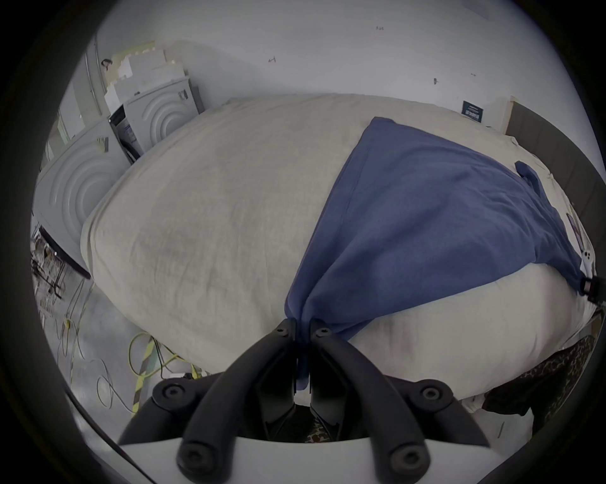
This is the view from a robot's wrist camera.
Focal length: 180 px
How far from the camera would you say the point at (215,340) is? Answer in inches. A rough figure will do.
Maybe 5 inches.

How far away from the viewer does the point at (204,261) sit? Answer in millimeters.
155 millimeters.

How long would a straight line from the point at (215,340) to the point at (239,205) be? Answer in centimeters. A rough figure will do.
I'd say 14 centimeters.

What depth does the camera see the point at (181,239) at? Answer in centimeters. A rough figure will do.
The point at (181,239) sits about 18 centimeters away.

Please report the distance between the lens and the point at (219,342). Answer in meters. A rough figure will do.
Maybe 0.12 meters.

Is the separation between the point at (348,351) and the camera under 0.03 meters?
No.

